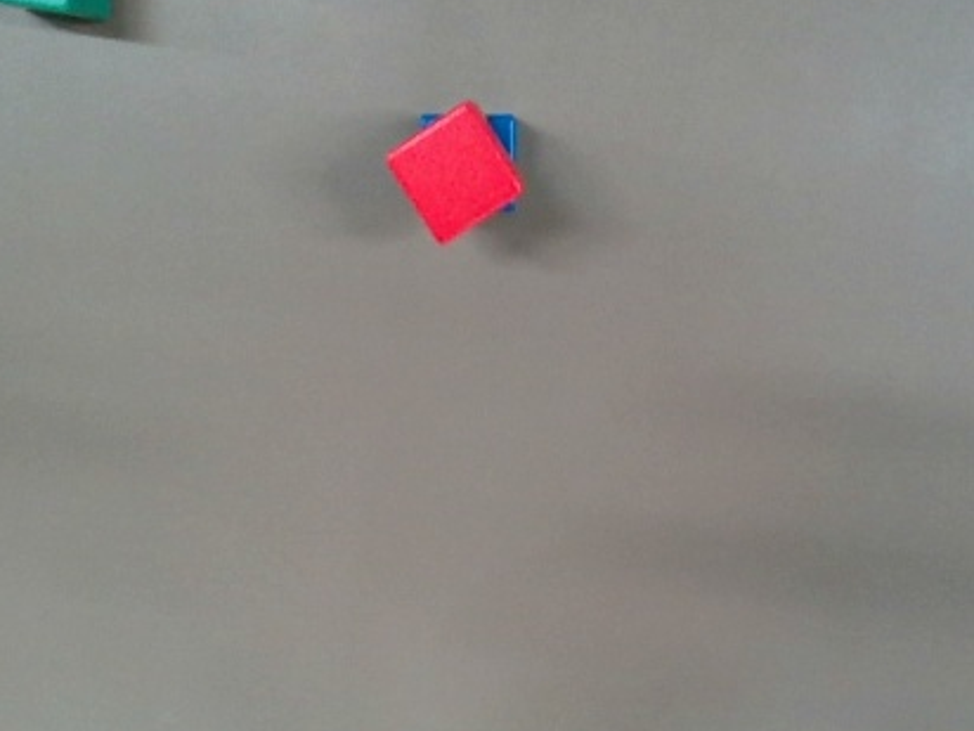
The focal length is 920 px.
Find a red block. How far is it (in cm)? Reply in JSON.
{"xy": [455, 171], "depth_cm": 44.2}
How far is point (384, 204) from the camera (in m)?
0.533
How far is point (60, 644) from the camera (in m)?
0.637
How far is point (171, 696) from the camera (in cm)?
64.9
